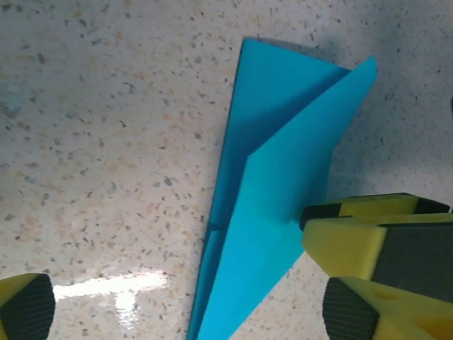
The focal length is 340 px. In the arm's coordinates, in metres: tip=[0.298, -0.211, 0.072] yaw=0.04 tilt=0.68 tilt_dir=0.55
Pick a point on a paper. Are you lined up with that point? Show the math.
Paper: pixel (295, 104)
Going straight down, the gripper lands at: (106, 230)
Offset right in the image ≈ 0.111 m
Offset up in the image ≈ 0.055 m
Image right, in the arm's axes = (cos(yaw), sin(yaw)) = (cos(0.04), sin(0.04)) = (0.999, 0.040)
Image up, in the arm's axes = (-sin(yaw), cos(yaw)) = (-0.040, 0.999)
Move = offset right × image right + offset up × image up = 0.111 × (0.999, 0.040) + 0.055 × (-0.040, 0.999) = (0.109, 0.059) m
New position = tip + move = (0.298, -0.211) + (0.109, 0.059) = (0.407, -0.152) m
Distance to move = √(0.109² + 0.059²) = 0.124 m
Lined up (within 0.02 m)? 0.124 ≥ 0.02, so no
